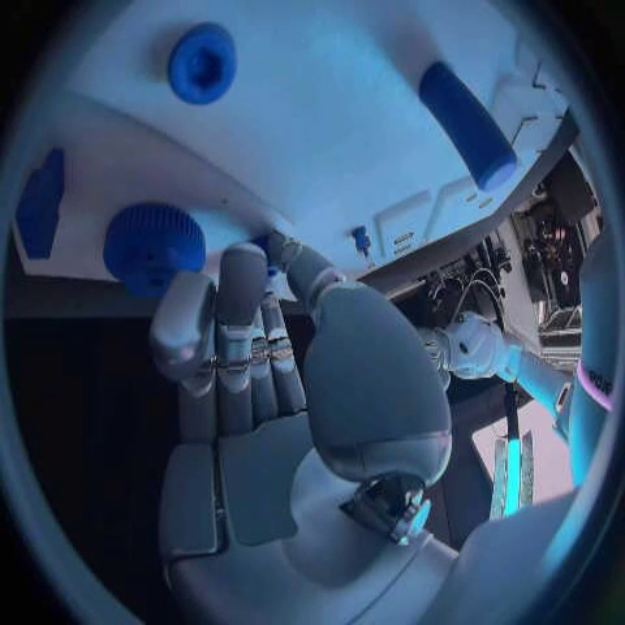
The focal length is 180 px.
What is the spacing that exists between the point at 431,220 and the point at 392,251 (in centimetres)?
6.0

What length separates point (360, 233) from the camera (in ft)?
0.478

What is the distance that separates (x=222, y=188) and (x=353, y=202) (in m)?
0.084

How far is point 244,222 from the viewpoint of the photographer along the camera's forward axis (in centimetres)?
9.6

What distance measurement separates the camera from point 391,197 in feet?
0.378

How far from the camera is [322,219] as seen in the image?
119mm

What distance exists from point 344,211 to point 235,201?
76 millimetres

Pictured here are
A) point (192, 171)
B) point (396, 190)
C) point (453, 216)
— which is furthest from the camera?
point (453, 216)

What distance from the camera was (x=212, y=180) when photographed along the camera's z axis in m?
0.063

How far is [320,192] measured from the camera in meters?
0.088

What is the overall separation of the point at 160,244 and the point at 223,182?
39 mm

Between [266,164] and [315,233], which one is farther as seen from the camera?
[315,233]

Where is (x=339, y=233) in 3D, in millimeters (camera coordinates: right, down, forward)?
(27, -54, 146)

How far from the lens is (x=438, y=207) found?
5.24 inches

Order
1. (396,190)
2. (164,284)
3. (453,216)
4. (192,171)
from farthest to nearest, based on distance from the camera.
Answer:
1. (453,216)
2. (396,190)
3. (164,284)
4. (192,171)

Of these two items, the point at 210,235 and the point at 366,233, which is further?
the point at 366,233

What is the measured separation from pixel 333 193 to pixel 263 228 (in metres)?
0.048

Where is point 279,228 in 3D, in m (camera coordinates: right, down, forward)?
(-0.020, -0.046, 0.114)

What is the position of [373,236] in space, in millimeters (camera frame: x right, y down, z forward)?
(67, -62, 168)

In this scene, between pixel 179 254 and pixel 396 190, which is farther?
pixel 396 190

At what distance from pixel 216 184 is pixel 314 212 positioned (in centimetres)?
6.4

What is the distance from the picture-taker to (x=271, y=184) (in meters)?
0.070

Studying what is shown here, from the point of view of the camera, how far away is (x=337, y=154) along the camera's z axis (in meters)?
0.066
